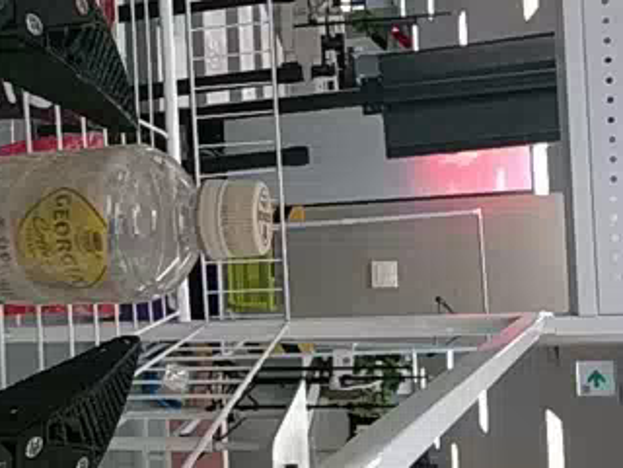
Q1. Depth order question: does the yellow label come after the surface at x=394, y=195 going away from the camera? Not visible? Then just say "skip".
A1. Nope.

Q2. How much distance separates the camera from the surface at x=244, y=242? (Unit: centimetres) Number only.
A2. 16

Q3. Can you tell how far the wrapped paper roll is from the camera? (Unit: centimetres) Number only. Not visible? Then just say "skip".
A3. skip

